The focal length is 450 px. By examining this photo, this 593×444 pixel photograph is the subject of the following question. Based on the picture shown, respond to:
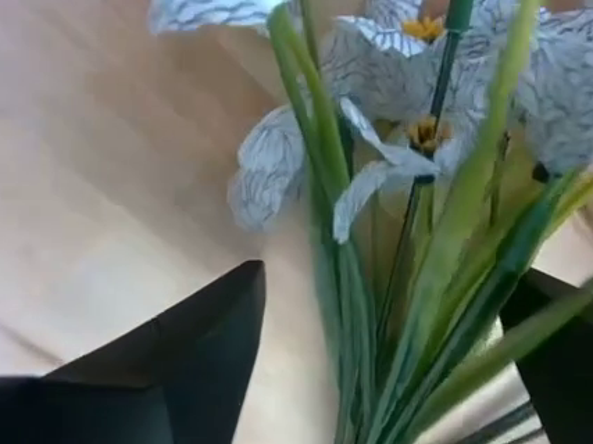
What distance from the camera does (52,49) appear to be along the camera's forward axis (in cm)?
10.5

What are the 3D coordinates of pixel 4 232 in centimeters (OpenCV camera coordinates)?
(-7.7, 0.3, 12.9)

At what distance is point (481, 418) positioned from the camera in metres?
0.156

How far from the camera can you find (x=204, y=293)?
86 millimetres

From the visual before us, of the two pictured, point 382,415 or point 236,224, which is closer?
point 382,415

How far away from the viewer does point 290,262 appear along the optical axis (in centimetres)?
13.2

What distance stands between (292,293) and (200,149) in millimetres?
51

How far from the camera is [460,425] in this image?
15.8 centimetres

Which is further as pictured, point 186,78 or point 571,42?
point 186,78

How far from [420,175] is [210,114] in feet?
0.178

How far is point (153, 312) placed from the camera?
0.142 m

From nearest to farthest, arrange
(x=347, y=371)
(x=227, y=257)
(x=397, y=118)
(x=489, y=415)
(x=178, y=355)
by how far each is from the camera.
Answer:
(x=178, y=355) → (x=397, y=118) → (x=347, y=371) → (x=227, y=257) → (x=489, y=415)

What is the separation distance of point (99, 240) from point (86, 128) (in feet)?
0.105

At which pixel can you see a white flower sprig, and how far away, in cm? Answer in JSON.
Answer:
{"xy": [407, 143], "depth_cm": 8.8}

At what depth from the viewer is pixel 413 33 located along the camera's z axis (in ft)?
0.279

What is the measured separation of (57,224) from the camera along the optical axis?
0.127 metres

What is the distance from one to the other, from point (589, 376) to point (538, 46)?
0.188ft

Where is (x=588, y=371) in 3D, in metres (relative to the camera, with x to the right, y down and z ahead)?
(0.048, 0.025, 0.070)
